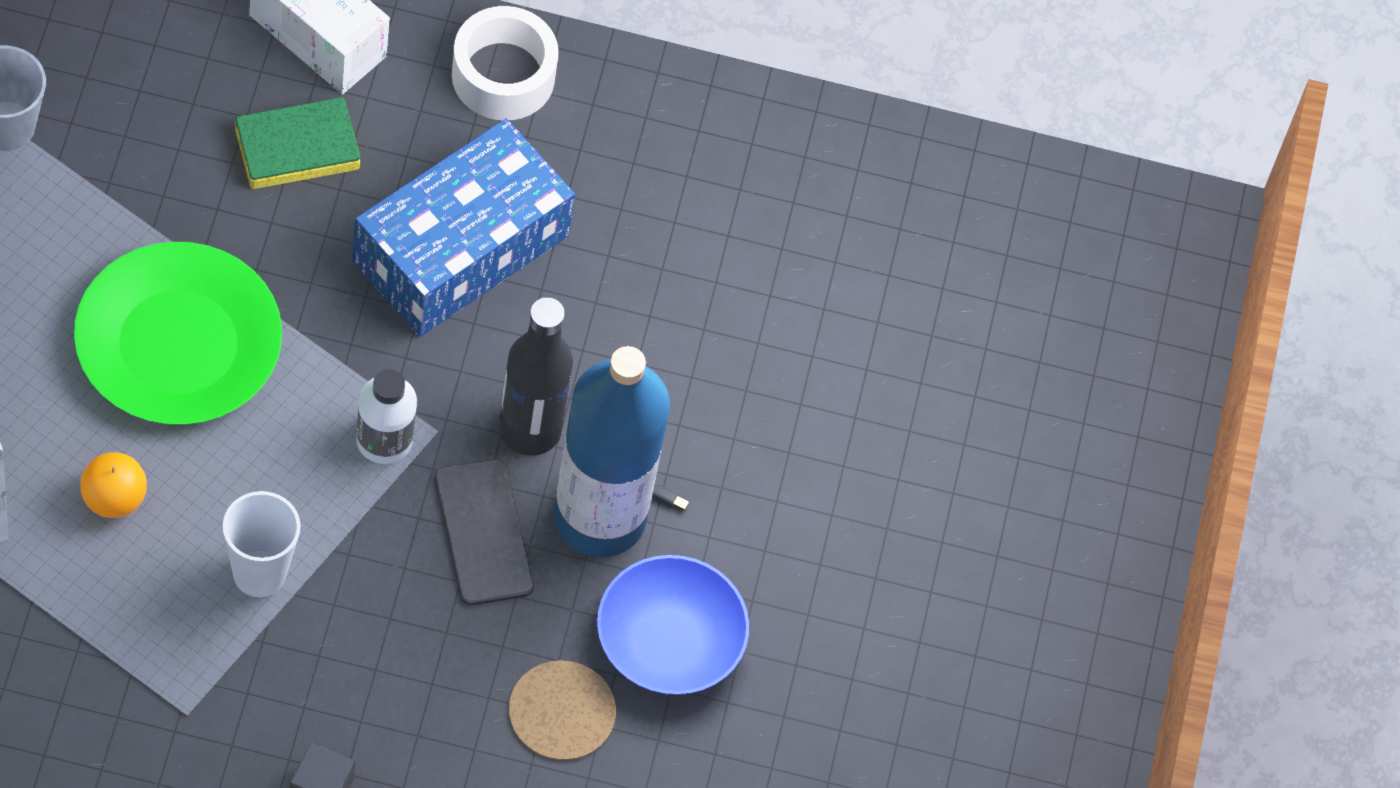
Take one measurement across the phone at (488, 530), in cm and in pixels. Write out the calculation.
Real size ~ 6.9 cm
Opposite edges: (448, 539), (519, 524)
Apparent size = sqrt((519 - 448)**2 + (539 - 524)**2) = 73 px
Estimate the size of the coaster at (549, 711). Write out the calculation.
Real size ~ 9.8 cm
Opposite edges: (509, 711), (615, 711)
Apparent size = 615 - 509 = 106 px
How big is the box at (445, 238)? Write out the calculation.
Real size ~ 20.2 cm
Opposite edges: (375, 286), (550, 167)
Apparent size = sqrt((550 - 375)**2 + (286 - 167)**2) = 212 px
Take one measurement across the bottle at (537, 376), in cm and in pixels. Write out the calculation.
Real size ~ 5.8 cm
Opposite edges: (506, 371), (569, 381)
Apparent size = sqrt((569 - 506)**2 + (381 - 371)**2) = 64 px
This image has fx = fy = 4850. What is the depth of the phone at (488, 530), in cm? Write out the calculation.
Depth = focal length * real size / apparent size = 4850 * 6.9 / 73 = 458.4 cm
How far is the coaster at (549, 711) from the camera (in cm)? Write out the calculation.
Depth = focal length * real size / apparent size = 4850 * 9.8 / 106 = 448.4 cm
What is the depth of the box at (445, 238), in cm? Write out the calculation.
Depth = focal length * real size / apparent size = 4850 * 20.2 / 212 = 462.1 cm
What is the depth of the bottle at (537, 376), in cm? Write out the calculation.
Depth = focal length * real size / apparent size = 4850 * 5.8 / 64 = 439.5 cm
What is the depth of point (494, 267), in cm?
462.2
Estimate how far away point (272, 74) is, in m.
4.746
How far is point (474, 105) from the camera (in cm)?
473.9
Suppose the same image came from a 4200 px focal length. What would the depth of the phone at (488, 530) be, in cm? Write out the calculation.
Depth = focal length * real size / apparent size = 4200 * 6.9 / 73 = 397.0 cm
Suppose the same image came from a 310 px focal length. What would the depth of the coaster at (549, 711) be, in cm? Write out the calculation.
Depth = focal length * real size / apparent size = 310 * 9.8 / 106 = 28.7 cm
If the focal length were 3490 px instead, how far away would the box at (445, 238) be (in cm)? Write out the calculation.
Depth = focal length * real size / apparent size = 3490 * 20.2 / 212 = 332.5 cm
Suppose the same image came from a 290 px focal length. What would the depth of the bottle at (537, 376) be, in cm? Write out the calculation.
Depth = focal length * real size / apparent size = 290 * 5.8 / 64 = 26.3 cm
